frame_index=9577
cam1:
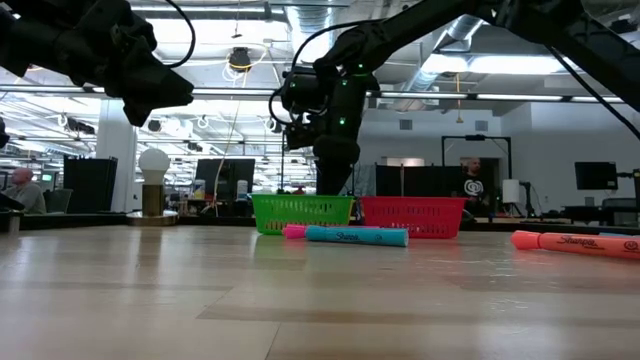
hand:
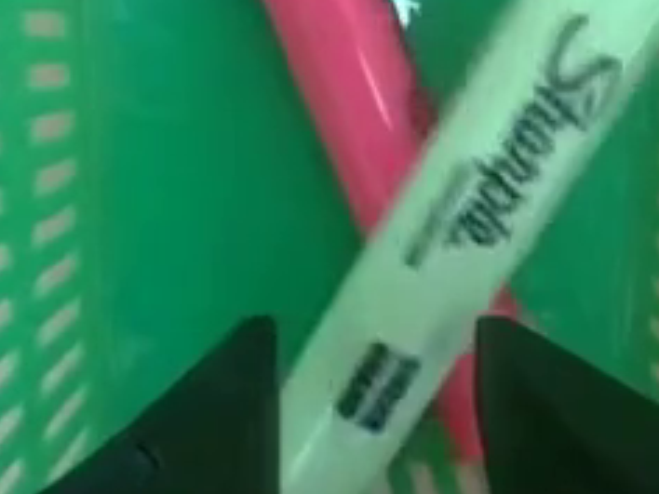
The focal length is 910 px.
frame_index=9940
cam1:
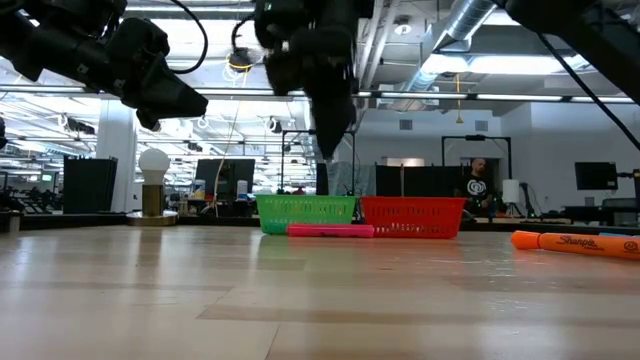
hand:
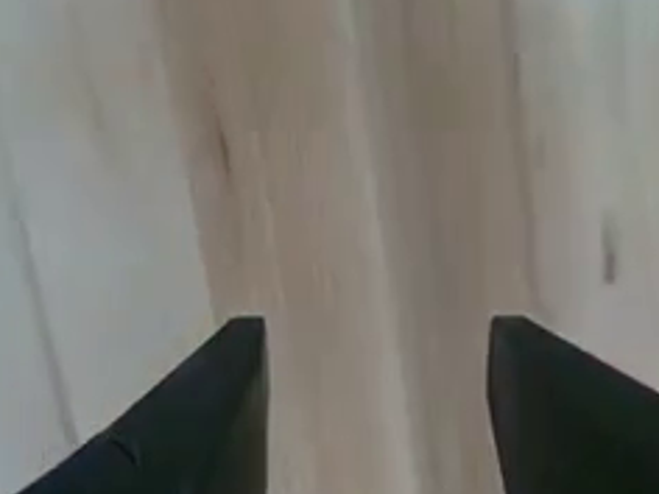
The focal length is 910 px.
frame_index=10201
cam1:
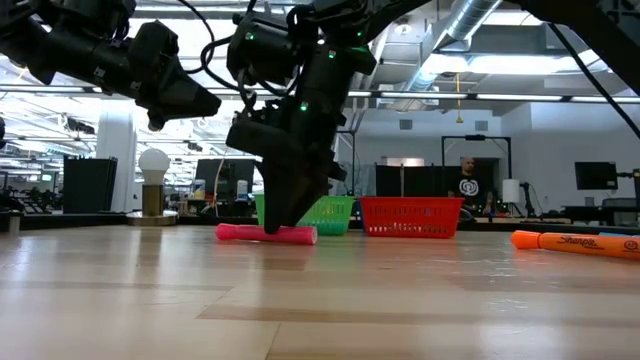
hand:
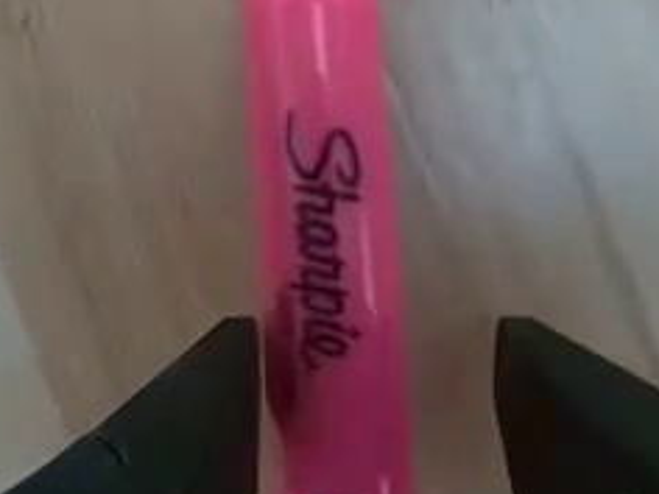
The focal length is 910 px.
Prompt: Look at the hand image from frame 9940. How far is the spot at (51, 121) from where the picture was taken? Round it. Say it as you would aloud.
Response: Twenty-one centimetres

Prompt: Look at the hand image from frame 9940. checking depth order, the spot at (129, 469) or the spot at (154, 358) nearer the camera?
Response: The spot at (129, 469)

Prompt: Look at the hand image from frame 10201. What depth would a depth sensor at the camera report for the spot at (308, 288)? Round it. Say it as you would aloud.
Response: Ten centimetres

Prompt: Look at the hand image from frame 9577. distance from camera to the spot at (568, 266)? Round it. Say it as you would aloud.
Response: Fifteen centimetres

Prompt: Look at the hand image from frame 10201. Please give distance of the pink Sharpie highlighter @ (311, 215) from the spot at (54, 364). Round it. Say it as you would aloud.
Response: Four centimetres

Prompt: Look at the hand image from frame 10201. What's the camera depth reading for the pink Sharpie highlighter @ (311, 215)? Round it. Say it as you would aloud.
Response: Ten centimetres

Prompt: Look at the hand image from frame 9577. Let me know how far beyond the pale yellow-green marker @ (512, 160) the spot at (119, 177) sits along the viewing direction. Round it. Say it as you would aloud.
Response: Four centimetres

